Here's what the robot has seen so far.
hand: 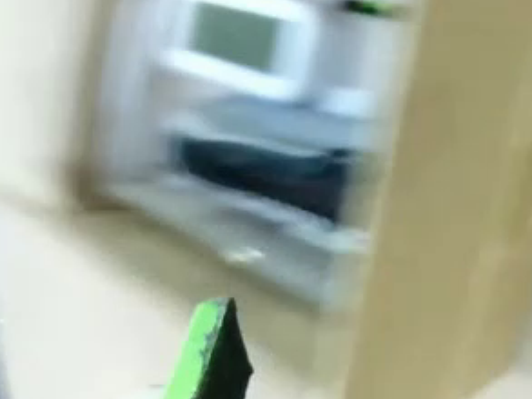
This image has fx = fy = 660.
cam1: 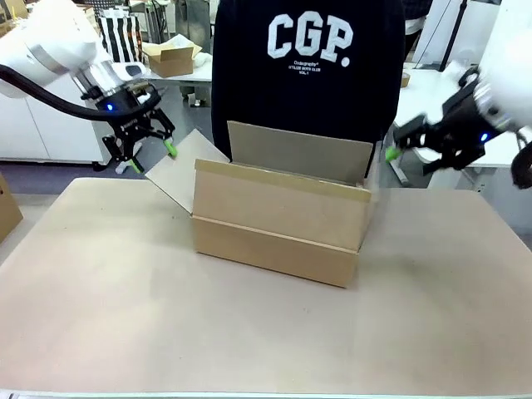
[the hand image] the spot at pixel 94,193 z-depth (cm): 55.1
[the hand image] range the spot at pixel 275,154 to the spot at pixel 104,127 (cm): 22.1
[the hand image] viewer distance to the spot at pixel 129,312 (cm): 65.5
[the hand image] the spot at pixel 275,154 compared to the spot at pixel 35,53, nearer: spot at pixel 275,154
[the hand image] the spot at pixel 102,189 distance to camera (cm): 55.5
